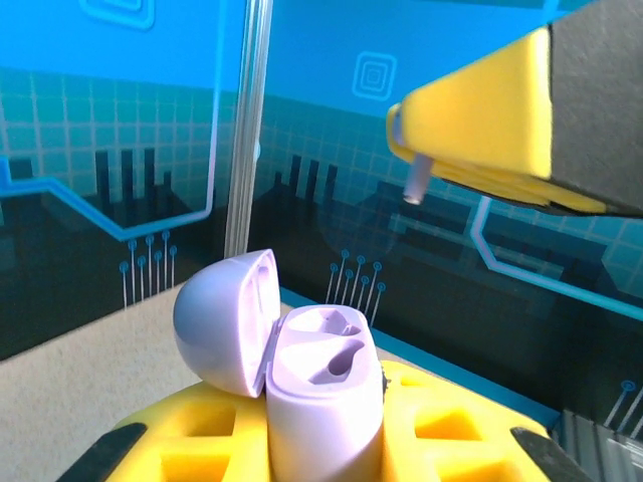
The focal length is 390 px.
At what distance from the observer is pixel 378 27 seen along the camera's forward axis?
0.67 m

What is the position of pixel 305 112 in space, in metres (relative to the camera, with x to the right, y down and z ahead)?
(-0.031, -0.253, 0.776)

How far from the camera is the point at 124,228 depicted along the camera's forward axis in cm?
67.4

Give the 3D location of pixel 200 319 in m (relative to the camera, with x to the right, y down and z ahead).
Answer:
(-0.019, 0.013, 0.063)

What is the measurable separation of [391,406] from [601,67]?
0.09 meters

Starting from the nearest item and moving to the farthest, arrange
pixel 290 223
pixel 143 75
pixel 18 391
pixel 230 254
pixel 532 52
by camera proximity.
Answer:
pixel 532 52, pixel 18 391, pixel 143 75, pixel 290 223, pixel 230 254

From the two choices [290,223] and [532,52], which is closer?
[532,52]

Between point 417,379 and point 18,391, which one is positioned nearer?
point 417,379

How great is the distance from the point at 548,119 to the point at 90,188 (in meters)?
0.66

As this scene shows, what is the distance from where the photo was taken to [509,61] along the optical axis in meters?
0.09

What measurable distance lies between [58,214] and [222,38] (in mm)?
424

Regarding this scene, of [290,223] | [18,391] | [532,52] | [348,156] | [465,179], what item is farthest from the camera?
[290,223]

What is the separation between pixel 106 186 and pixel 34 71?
18.4 cm

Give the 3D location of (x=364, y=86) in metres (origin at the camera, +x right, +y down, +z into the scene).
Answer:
(0.077, -0.278, 0.705)

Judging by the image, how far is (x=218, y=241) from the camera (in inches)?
35.55

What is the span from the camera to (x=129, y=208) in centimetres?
67.2

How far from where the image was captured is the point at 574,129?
9.2 cm

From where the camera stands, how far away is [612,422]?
2.070 feet

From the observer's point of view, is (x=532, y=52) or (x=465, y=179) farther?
(x=465, y=179)

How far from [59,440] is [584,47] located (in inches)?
23.76

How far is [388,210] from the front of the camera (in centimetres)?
74.1

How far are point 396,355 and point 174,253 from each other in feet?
1.59

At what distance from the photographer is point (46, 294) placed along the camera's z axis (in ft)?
1.94
